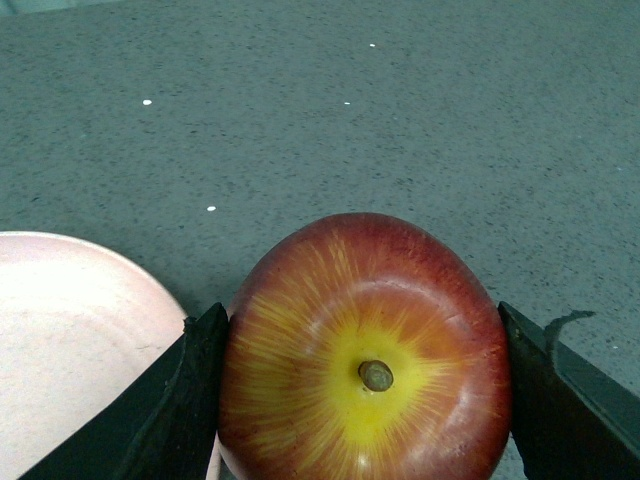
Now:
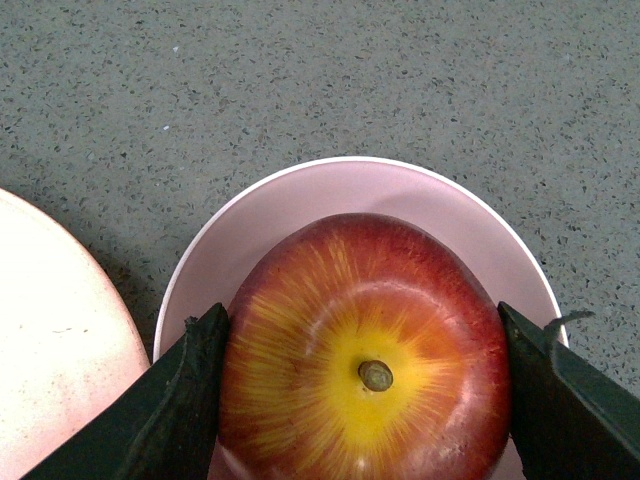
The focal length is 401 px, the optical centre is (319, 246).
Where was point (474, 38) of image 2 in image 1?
[430, 150]
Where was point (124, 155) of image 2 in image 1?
[182, 227]
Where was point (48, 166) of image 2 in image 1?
[129, 233]
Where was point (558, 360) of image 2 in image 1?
on the gripper
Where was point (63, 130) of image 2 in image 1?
[140, 207]
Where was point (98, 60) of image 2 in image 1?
[164, 158]
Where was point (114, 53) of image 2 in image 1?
[175, 153]
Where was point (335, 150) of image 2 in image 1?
hidden
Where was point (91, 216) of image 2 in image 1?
[159, 269]
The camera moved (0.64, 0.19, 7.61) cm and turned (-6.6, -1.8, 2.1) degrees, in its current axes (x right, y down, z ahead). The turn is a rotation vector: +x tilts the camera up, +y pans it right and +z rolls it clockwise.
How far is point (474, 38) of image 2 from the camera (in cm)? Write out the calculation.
Same point in image 1: (430, 150)
Lens distortion: small
Without the rotation = (430, 150) rotated by (6.6, 1.8, -2.1) degrees = (443, 94)
Shift in y = 94 - 38 = 56 px
Pixels from centre = 94 - 246 = -152 px
Depth = (focal length × move down - pixels from centre × move ahead) / shift = (401 × 0.19 - (-152) × 7.61) / 56 = (76.19 - (-1156.72)) / 56 = 1232.91 / 56 = 22.0 cm
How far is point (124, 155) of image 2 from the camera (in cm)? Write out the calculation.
Same point in image 1: (182, 227)
Lens distortion: small
Without the rotation = (182, 227) rotated by (6.6, 1.8, -2.1) degrees = (193, 186)
Shift in x = 193 - 124 = 69 px
Pixels from centre = 193 - 319 = -126 px
Depth = (focal length × move right - pixels from centre × move ahead) / shift = (401 × 0.64 - (-126) × 7.61) / 69 = (256.64 - (-958.86)) / 69 = 1215.5 / 69 = 17.6 cm
